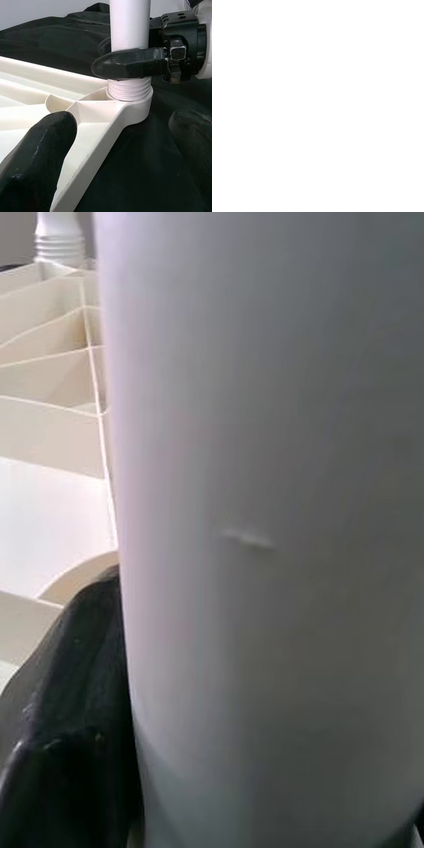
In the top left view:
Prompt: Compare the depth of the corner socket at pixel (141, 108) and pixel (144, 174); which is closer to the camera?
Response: Pixel (144, 174).

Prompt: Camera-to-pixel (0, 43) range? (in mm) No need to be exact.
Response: Around 441 millimetres.

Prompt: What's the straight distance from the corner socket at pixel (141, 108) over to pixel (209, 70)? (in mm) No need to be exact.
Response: Around 77 millimetres.

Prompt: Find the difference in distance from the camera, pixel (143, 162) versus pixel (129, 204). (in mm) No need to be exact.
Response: Around 31 millimetres.

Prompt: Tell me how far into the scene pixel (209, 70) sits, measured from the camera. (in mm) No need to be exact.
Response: Around 154 millimetres.

